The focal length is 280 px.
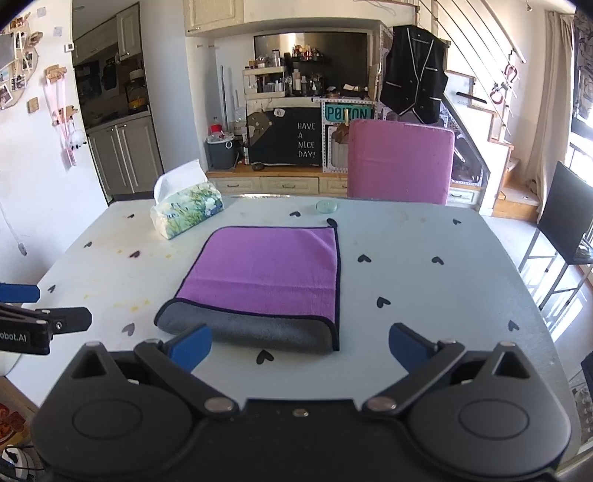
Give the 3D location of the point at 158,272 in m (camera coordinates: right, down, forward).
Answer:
(-0.300, 0.033, 0.522)

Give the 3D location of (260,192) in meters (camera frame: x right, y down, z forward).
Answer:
(-0.352, -0.539, 2.255)

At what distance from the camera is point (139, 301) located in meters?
0.458

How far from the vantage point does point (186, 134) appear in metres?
1.979

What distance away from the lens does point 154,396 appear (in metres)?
0.055

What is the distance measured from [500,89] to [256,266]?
221.8 centimetres

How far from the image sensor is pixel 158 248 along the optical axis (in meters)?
0.588

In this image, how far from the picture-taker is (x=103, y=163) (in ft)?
7.175

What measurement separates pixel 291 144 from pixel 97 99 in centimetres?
247.7

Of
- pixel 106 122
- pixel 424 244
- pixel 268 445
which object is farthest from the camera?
pixel 106 122

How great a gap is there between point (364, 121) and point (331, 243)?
4.528ft

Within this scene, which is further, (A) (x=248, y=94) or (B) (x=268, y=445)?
(A) (x=248, y=94)

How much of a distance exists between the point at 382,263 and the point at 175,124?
215.9 centimetres

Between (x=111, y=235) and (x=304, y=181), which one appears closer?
(x=111, y=235)

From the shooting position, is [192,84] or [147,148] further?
[147,148]

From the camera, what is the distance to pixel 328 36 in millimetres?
1716

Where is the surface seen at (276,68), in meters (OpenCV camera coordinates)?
(-0.190, -1.394, 1.692)

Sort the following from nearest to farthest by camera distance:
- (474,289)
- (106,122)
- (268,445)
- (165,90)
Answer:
(268,445) → (474,289) → (165,90) → (106,122)

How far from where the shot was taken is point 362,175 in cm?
177.6

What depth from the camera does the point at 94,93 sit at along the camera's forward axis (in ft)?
6.818

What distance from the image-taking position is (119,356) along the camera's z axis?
7.6 centimetres

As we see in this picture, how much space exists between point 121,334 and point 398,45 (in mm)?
2041

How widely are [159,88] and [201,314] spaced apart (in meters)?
2.194
